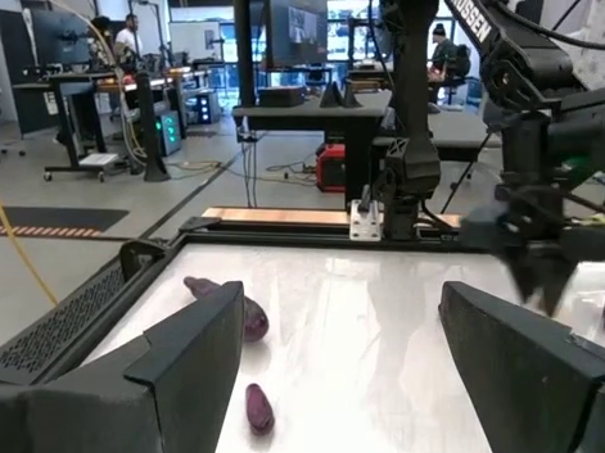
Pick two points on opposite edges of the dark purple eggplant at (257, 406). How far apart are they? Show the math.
True span ≈ 4.9 cm
Edges: (251, 384), (265, 434)
Span in the image = sqrt((265 - 251)^2 + (434 - 384)^2) = 52 px
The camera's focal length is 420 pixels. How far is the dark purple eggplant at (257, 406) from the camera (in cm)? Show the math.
Distance from the camera = focal length * true span / span in the image = 420 * 4.9 / 52 = 39.6 cm
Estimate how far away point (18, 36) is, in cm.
438.1
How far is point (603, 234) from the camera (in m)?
0.36
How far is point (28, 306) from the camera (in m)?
2.10
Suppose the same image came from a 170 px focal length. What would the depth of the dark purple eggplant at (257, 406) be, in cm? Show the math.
Distance from the camera = focal length * true span / span in the image = 170 * 4.9 / 52 = 16.0 cm
